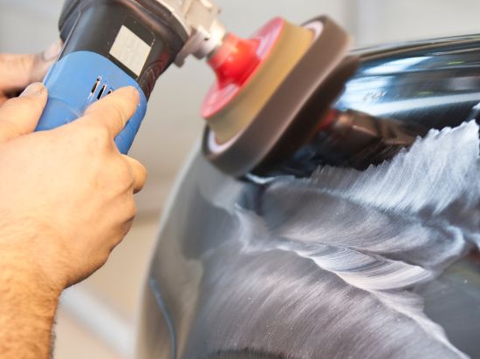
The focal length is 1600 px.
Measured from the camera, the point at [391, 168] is one hundred eleven centimetres away.
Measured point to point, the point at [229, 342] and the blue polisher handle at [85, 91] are twenty-two centimetres apart.
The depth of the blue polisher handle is one hundred nineteen centimetres.
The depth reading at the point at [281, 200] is one hundred nineteen centimetres.
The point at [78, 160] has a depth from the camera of one hundred eleven centimetres.
